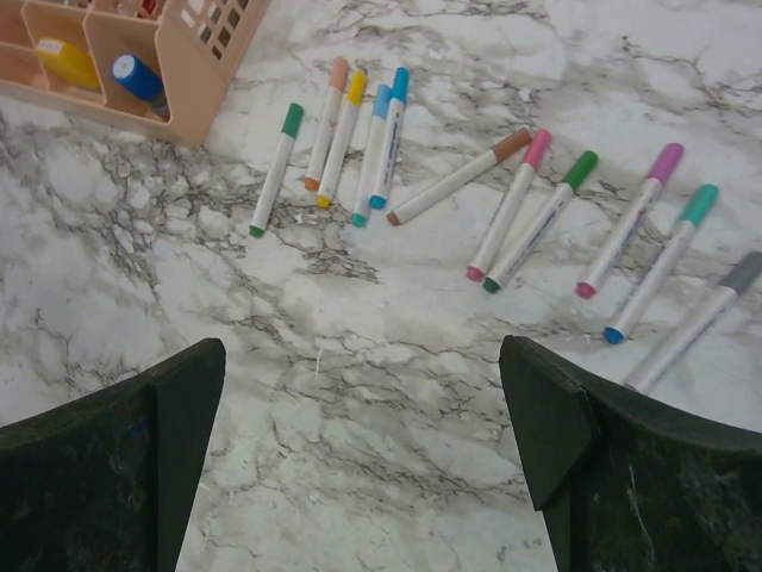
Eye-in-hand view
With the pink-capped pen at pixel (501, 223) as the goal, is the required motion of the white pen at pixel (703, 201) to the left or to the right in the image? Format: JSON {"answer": "left"}
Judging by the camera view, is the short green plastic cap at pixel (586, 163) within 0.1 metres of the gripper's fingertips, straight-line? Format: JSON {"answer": false}
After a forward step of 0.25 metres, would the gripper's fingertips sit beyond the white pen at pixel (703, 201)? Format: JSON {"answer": true}
